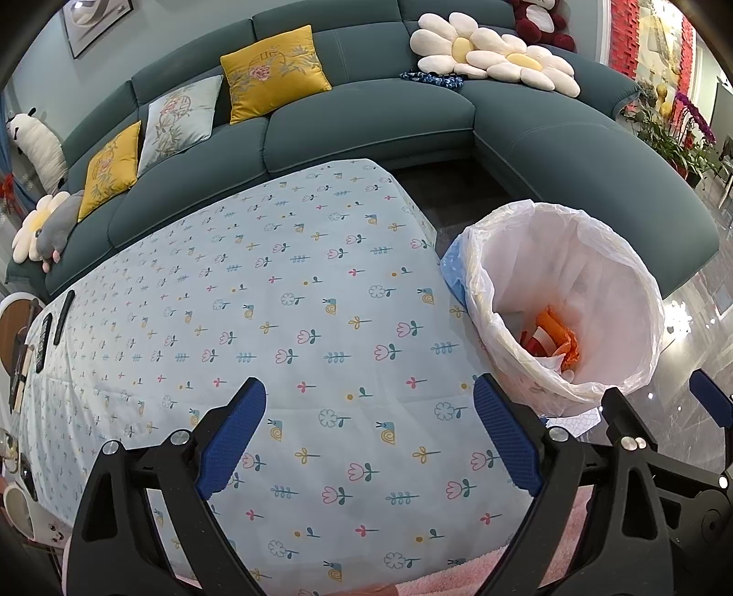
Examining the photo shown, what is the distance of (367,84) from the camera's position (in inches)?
34.21

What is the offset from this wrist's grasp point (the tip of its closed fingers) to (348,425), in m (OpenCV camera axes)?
(-0.016, 0.071, 0.087)

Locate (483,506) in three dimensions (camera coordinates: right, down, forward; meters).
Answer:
(0.090, 0.162, 0.161)

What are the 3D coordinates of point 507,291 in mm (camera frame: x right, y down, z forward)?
(214, -9, 396)

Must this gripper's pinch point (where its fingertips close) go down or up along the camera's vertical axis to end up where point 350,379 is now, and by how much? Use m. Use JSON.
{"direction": "down", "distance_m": 0.037}

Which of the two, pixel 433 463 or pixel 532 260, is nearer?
pixel 433 463

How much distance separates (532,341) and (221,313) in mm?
443

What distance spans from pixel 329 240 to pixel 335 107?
690mm

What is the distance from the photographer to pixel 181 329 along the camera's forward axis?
0.984 ft

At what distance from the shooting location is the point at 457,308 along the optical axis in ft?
0.860

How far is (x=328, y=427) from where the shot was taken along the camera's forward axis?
0.218 m

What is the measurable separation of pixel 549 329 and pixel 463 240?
0.734 ft

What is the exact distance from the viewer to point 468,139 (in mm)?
786

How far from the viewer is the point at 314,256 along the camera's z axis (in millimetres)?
330

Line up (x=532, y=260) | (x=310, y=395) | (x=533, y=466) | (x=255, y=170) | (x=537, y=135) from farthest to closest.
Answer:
(x=255, y=170), (x=537, y=135), (x=532, y=260), (x=310, y=395), (x=533, y=466)

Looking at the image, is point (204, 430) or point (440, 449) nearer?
point (204, 430)

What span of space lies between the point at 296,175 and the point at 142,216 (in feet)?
2.343

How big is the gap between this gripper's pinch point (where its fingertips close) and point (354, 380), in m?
0.115

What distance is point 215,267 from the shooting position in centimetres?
35.1

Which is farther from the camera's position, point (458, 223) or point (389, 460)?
point (458, 223)

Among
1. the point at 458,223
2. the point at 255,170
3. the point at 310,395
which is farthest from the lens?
the point at 458,223

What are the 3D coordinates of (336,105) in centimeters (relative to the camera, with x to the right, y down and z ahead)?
(-10.0, -62.9, 76.5)

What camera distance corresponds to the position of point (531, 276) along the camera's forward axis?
369 millimetres

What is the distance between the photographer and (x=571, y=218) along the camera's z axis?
0.285 metres

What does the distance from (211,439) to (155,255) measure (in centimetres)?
49.6

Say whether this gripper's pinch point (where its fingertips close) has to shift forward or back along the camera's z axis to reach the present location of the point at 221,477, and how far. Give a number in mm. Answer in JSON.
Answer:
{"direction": "back", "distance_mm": 63}

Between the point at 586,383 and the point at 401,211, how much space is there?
0.954ft
